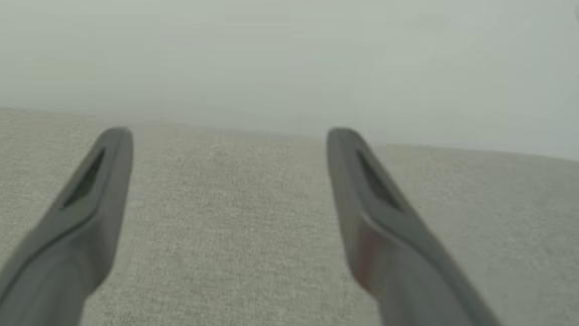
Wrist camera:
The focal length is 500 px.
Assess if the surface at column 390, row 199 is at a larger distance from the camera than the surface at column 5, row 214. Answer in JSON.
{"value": false}

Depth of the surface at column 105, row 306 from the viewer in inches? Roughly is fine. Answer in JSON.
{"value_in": 11}

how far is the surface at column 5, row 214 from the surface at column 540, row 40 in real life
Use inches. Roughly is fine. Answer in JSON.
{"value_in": 23}

